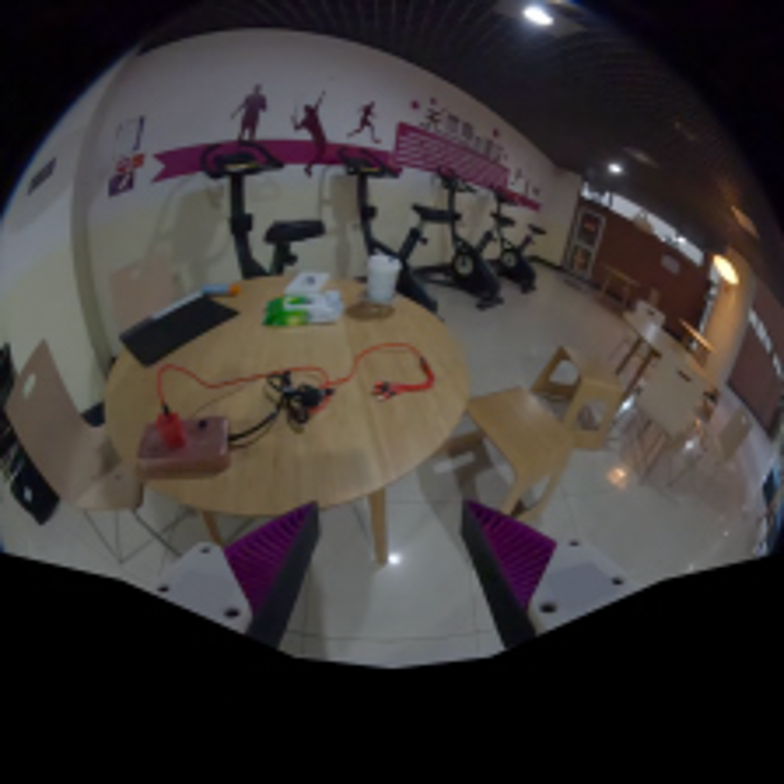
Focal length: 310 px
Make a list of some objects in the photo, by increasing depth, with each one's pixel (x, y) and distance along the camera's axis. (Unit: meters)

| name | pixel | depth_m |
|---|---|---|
| pink power bank | [204, 453] | 0.365 |
| black cable | [299, 404] | 0.508 |
| black laptop | [169, 330] | 0.639 |
| white cup | [383, 271] | 0.757 |
| wooden chair | [519, 428] | 1.051 |
| exercise bike | [250, 159] | 1.266 |
| wooden chair | [600, 383] | 1.411 |
| exercise bike | [365, 166] | 1.921 |
| exercise bike | [467, 271] | 3.244 |
| exercise bike | [512, 260] | 4.090 |

